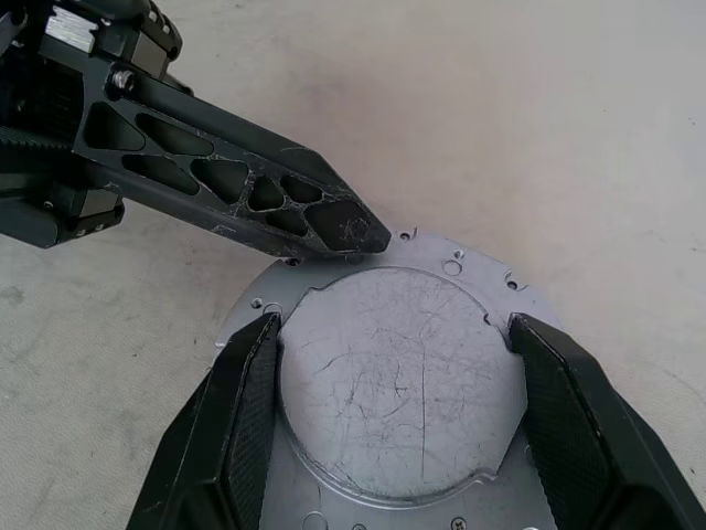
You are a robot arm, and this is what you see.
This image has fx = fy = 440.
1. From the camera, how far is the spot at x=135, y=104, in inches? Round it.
4 in
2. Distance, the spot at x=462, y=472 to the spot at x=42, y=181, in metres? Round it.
0.11 m
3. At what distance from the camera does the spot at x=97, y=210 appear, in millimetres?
106 mm
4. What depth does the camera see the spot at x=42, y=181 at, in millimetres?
95 mm
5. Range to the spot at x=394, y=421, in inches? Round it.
4 in
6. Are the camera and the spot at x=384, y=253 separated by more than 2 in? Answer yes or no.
yes
